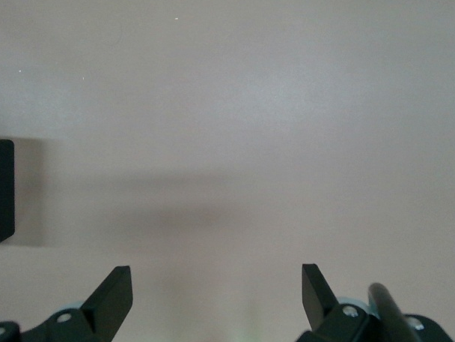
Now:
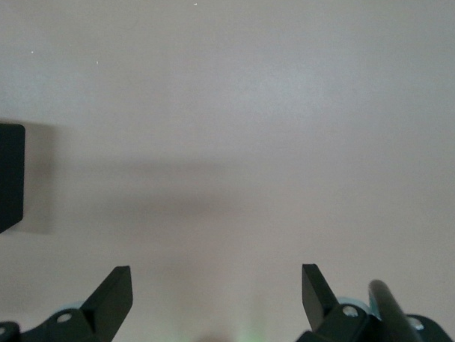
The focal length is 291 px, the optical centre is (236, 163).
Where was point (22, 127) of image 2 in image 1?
[11, 142]
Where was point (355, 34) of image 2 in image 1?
[332, 40]
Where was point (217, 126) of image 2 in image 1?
[202, 135]
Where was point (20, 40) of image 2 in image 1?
[8, 59]
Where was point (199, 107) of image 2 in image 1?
[184, 117]
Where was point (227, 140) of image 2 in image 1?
[213, 148]
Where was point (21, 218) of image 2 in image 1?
[13, 232]
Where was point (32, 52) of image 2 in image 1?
[20, 69]
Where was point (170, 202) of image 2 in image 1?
[159, 211]
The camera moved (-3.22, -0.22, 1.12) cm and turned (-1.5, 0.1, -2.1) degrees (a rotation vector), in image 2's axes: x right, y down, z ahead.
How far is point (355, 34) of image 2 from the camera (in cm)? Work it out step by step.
Same point in image 1: (332, 40)
Lens distortion: small
Corrected for the turn = (332, 40) rotated by (1.5, -0.1, 2.1) degrees = (337, 35)
Shift in x = 337 − 355 = -18 px
Pixels from centre = 337 − 236 = 101 px
Depth = (focal length × move right − pixels from centre × move ahead) / shift = (291 × (-3.22) − 101 × 1.12) / (-18) = (-937.02 − 113.12) / (-18) = -1050.14 / (-18) = 58.3 cm
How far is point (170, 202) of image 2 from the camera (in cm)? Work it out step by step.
Same point in image 1: (159, 211)
Lens distortion: small
Corrected for the turn = (159, 211) rotated by (1.5, -0.1, 2.1) degrees = (157, 200)
Shift in x = 157 − 170 = -13 px
Pixels from centre = 157 − 236 = -79 px
Depth = (focal length × move right − pixels from centre × move ahead) / shift = (291 × (-3.22) − (-79) × 1.12) / (-13) = (-937.02 − (-88.48)) / (-13) = -848.54 / (-13) = 65.3 cm
